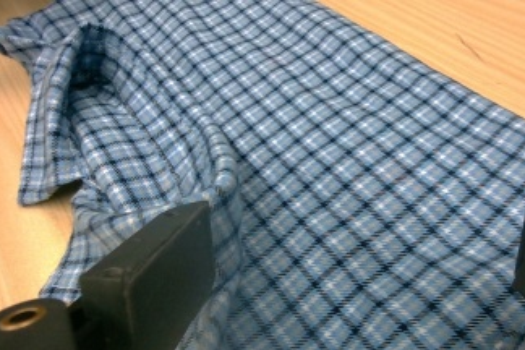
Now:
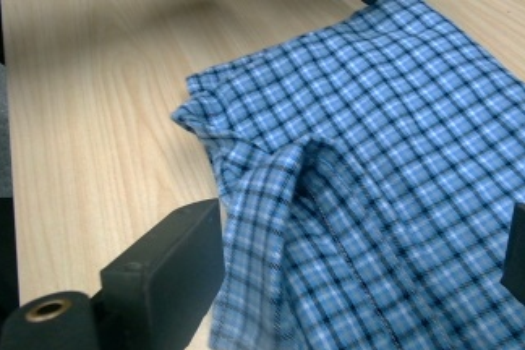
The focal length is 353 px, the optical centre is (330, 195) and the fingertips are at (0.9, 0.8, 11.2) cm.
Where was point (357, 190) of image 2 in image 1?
[137, 62]
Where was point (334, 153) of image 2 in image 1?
[115, 36]
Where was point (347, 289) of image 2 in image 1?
[140, 145]
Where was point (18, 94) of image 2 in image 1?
out of view
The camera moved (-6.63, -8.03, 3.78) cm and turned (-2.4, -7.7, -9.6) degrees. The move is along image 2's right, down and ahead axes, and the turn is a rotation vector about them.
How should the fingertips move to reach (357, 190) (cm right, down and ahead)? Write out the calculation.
Same point in image 1: (137, 62)
Lens distortion: small
Without the rotation = (137, 62) rotated by (2.4, 7.7, 9.6) degrees = (216, 28)
Parallax in y = 28 - 190 = -162 px
Pixels from centre = 28 - 195 = -167 px
Depth = (focal length · move down - pixels from centre · move ahead) / parallax = (353 · (-8.03) - (-167) · 3.78) / (-162) = (-2834.59 - (-631.26)) / (-162) = -2203.33 / (-162) = 13.6 cm
Right of the camera = (x - centre x) · depth / focal length = (357 - 330) · 13.6 / 353 = 1.0 cm
Down from the camera = (y - centre y) · depth / focal length = (190 - 195) · 13.6 / 353 = -0.2 cm
Offset = (right, down, depth) - fingertips = (1.0, -0.2, 13.6) - (0.9, 0.8, 11.2) = (0.1, -1.0, 2.4) cm
Would closing now pinch that exact spot? no
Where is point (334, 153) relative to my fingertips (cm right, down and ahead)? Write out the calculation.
Same point in image 1: (115, 36)
Lens distortion: small
Without the rotation = (115, 36) rotated by (2.4, 7.7, 9.6) degrees = (200, 0)
Parallax in y = 0 - 153 = -153 px
Pixels from centre = 0 - 195 = -195 px
Depth = (focal length · move down - pixels from centre · move ahead) / parallax = (353 · (-8.03) - (-195) · 3.78) / (-153) = (-2834.59 - (-737.1)) / (-153) = -2097.49 / (-153) = 13.7 cm
Right of the camera = (x - centre x) · depth / focal length = (334 - 330) · 13.7 / 353 = 0.2 cm
Down from the camera = (y - centre y) · depth / focal length = (153 - 195) · 13.7 / 353 = -1.6 cm
Offset = (right, down, depth) - fingertips = (0.2, -1.6, 13.7) - (0.9, 0.8, 11.2) = (-0.7, -2.4, 2.5) cm
Would closing now pinch that exact spot? no
